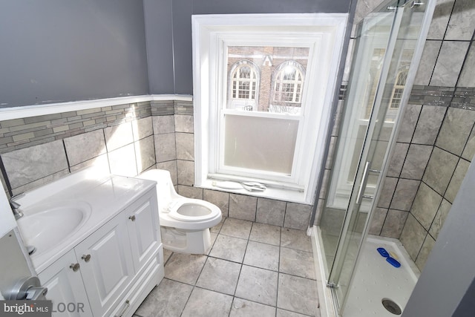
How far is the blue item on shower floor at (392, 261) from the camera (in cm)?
182.1
